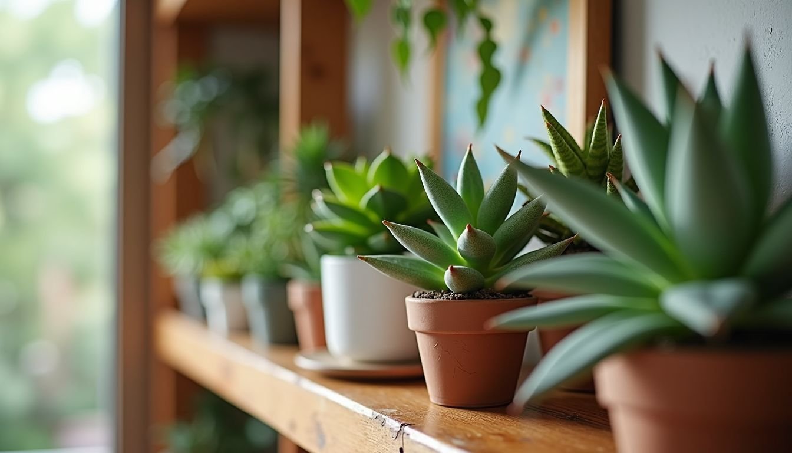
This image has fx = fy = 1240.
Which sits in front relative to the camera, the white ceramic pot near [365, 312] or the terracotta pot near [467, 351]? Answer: the terracotta pot
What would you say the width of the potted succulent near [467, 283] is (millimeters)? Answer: approx. 147 mm
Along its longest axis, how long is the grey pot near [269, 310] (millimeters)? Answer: approx. 85 mm
